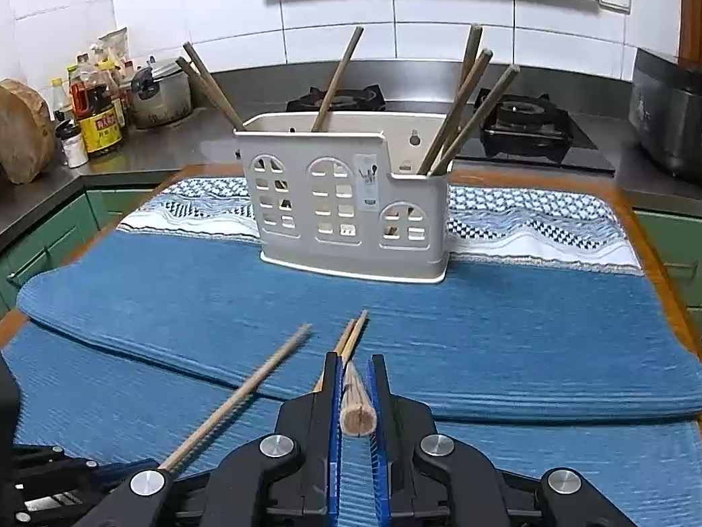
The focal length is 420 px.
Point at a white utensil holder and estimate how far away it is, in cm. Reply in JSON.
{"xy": [340, 203], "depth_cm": 35.7}
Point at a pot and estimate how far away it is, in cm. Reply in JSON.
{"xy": [161, 100], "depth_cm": 105.8}
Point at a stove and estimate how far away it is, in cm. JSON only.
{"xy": [523, 131], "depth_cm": 79.0}
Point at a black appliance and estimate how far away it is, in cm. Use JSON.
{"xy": [670, 109], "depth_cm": 57.4}
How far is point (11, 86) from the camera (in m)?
0.739
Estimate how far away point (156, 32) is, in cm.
113.2
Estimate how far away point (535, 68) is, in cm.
94.6
